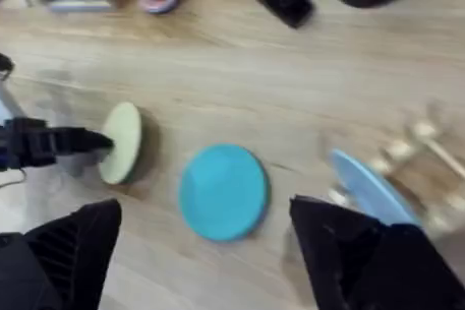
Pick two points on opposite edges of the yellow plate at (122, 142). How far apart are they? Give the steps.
Actual size ≈ 11.6 cm
Opposite edges: (117, 183), (125, 102)
Apparent size = √((125 - 117)² + (183 - 102)²) = 81 px
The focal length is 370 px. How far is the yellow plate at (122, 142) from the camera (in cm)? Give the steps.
Depth = focal length × actual size / apparent size = 370 × 11.6 / 81 = 53.0 cm
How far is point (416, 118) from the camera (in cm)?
36.4
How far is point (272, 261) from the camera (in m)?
0.407
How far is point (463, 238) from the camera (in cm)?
32.8
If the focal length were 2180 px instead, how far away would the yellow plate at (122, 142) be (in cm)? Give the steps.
Depth = focal length × actual size / apparent size = 2180 × 11.6 / 81 = 312.2 cm
